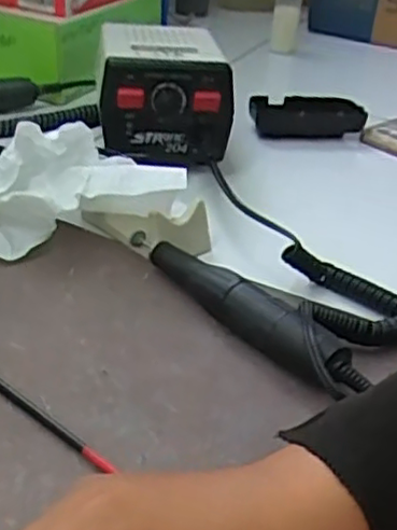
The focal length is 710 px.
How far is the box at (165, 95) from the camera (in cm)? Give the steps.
Edge pixels: (165, 26), (165, 164)
Real span ≈ 11.3 cm
Span in the image = 164 - 26 = 138 px
Depth = focal length * real span / span in the image = 710 * 11.3 / 138 = 58.1 cm
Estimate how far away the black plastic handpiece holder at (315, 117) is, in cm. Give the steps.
Edge pixels: (250, 117), (367, 117)
Real span ≈ 11.3 cm
Span in the image = 367 - 250 = 117 px
Depth = focal length * real span / span in the image = 710 * 11.3 / 117 = 68.6 cm
